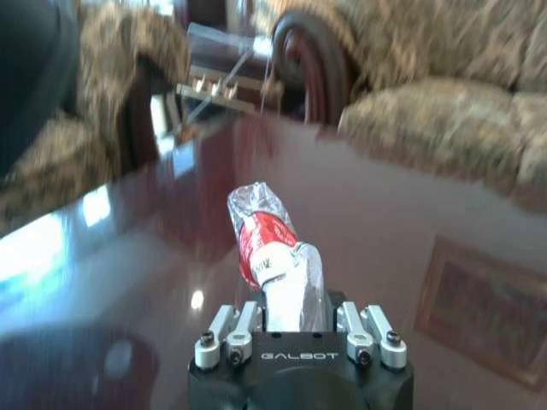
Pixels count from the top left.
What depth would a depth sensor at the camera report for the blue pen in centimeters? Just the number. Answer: Can't see any blue pen.
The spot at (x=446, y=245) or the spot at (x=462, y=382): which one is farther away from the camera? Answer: spot at (x=446, y=245)
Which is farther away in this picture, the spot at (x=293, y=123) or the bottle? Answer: spot at (x=293, y=123)
